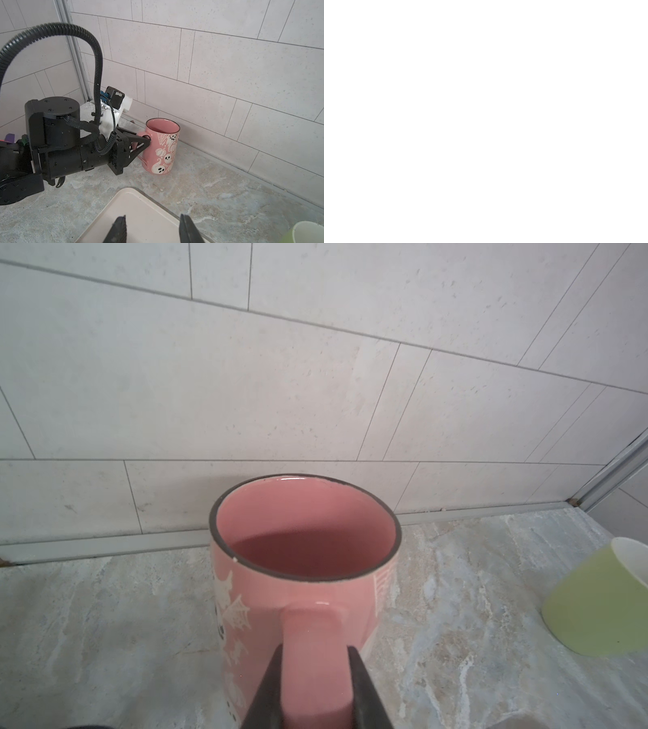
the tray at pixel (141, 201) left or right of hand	left
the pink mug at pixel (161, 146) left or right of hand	right
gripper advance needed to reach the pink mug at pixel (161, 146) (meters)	0.257
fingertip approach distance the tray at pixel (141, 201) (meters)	0.258
